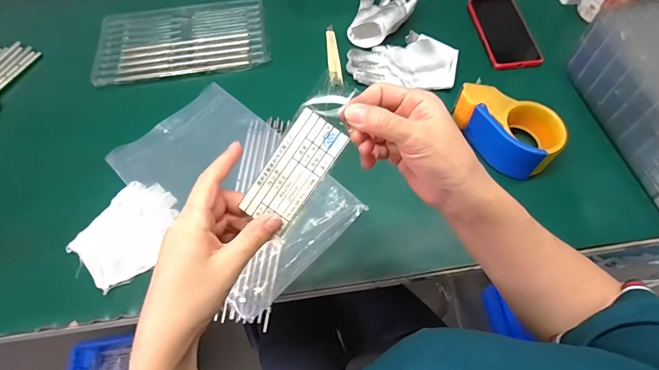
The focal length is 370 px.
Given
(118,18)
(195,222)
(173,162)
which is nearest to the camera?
(195,222)

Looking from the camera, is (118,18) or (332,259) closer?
(332,259)

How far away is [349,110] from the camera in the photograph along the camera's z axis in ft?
0.89

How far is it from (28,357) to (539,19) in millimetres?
1638

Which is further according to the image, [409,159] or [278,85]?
[278,85]

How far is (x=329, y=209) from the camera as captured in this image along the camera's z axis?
46.3 centimetres

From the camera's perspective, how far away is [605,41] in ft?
1.57

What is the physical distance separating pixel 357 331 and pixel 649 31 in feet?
1.81

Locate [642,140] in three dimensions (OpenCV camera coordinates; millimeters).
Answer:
(384, -55, 455)

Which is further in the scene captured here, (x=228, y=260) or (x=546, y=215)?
(x=546, y=215)

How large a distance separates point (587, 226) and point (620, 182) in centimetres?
8.7

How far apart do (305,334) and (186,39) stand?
1.674 feet

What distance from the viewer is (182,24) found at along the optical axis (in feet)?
2.10

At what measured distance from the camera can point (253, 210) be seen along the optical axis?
29.2cm

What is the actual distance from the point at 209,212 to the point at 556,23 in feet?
2.29

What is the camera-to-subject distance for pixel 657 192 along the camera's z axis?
1.474ft

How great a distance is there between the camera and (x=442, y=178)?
0.904ft

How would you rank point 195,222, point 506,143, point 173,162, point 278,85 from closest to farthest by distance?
point 195,222
point 506,143
point 173,162
point 278,85

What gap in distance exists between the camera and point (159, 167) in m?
0.50

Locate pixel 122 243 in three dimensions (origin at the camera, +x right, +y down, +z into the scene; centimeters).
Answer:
(-25.2, 7.1, 45.0)

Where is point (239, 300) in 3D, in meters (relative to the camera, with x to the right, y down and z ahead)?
(-0.099, 0.128, 0.409)

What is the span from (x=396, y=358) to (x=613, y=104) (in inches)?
17.73

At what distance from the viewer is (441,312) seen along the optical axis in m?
0.59
